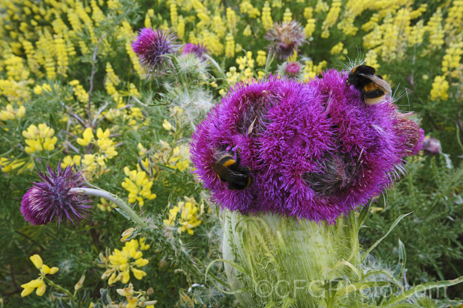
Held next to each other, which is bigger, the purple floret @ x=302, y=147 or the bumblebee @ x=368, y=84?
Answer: the purple floret
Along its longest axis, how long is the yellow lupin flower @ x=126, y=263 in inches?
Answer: 1.8 in
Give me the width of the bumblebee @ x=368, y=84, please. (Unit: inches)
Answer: 0.6 in
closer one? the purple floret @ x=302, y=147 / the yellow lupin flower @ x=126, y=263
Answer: the purple floret
